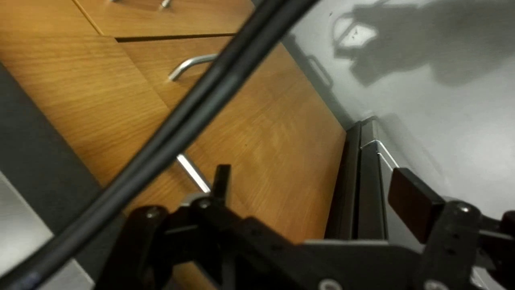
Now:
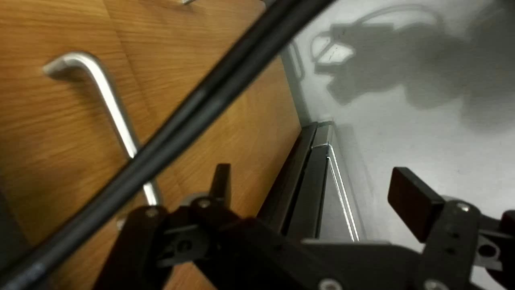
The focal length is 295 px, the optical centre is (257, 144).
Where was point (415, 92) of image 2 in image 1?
[449, 61]
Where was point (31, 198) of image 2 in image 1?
hidden
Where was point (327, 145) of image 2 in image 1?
[375, 141]
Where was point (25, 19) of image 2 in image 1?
[123, 133]
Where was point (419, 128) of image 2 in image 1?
[468, 95]
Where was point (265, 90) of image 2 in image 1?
[300, 111]
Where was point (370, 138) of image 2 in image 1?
[419, 120]
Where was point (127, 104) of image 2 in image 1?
[198, 166]
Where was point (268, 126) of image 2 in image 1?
[312, 142]
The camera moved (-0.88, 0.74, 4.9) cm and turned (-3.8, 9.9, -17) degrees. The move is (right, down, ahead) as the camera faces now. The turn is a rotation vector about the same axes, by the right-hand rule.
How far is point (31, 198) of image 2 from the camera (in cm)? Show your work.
In image 1: hidden, so can't triangulate
Estimated depth ~ 13.5 cm
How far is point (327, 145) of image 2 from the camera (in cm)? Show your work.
In image 1: (375, 141)
Lens distortion: small
Corrected for the turn = (375, 141) rotated by (3.8, -9.9, 17) degrees = (319, 148)
Parallax in x = 319 - 327 = -8 px, too small to triangulate
Estimated depth ~ 67.2 cm
